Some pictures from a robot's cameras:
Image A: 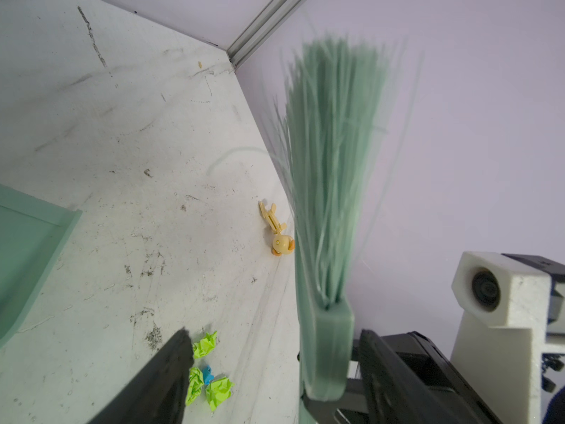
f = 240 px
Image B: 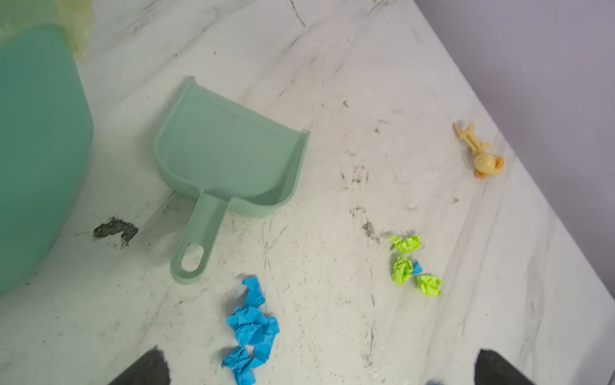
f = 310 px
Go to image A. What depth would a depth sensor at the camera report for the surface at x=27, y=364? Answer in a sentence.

The camera's distance to the surface at x=27, y=364 comes out to 6.5 in.

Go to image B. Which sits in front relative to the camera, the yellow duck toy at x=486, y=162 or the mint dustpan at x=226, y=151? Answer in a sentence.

In the depth comparison of the yellow duck toy at x=486, y=162 and the mint dustpan at x=226, y=151, the closer one is the mint dustpan.

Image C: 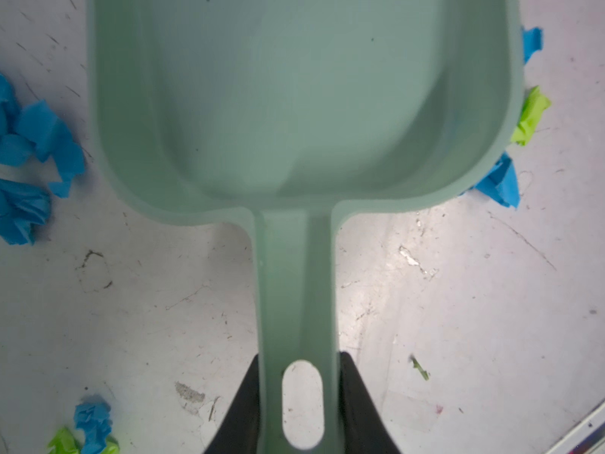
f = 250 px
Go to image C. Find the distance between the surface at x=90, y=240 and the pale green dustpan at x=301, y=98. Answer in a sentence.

Going straight from the surface at x=90, y=240 to the pale green dustpan at x=301, y=98 covers 5.1 in.

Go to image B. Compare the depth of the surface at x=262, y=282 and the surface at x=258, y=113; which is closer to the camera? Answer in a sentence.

In the depth comparison of the surface at x=262, y=282 and the surface at x=258, y=113, the closer one is the surface at x=262, y=282.

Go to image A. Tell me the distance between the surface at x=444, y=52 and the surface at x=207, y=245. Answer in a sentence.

The direct distance between the surface at x=444, y=52 and the surface at x=207, y=245 works out to 18.8 in.

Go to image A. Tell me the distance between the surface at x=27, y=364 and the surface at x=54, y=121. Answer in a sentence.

The Euclidean distance from the surface at x=27, y=364 to the surface at x=54, y=121 measures 7.6 in.

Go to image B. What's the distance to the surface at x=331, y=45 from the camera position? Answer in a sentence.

The camera's distance to the surface at x=331, y=45 comes out to 18.3 in.

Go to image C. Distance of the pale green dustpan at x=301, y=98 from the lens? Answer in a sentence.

The distance from the camera to the pale green dustpan at x=301, y=98 is 4.3 in.

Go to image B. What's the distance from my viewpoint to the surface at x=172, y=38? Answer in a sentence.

From the lens, the surface at x=172, y=38 is about 14.8 in away.

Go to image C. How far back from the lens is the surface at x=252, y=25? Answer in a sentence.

The surface at x=252, y=25 is at a depth of 4.2 in.

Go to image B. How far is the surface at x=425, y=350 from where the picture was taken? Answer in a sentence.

The z-distance from the camera to the surface at x=425, y=350 is 13.0 in.

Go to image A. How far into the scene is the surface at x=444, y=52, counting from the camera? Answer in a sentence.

Along the camera's viewing axis, the surface at x=444, y=52 is 15.8 in out.

